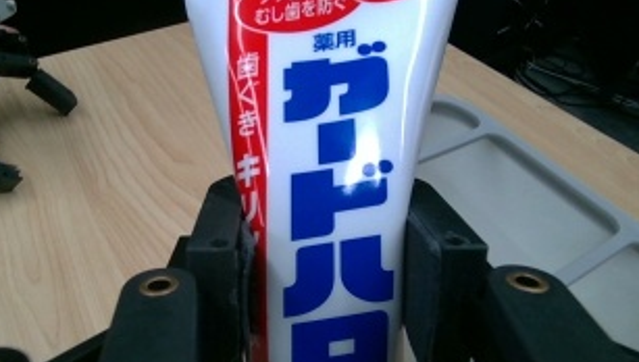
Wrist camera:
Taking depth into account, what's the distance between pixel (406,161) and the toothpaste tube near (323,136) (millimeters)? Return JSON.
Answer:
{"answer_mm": 16}
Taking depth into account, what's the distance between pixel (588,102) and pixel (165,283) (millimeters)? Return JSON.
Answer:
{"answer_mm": 1914}
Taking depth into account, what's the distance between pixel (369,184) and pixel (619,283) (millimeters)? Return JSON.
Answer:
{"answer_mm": 174}
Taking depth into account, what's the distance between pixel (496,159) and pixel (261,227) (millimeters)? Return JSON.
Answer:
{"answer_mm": 194}
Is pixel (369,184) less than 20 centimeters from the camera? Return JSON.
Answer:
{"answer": true}
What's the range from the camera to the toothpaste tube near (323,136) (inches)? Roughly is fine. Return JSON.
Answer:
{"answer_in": 3}
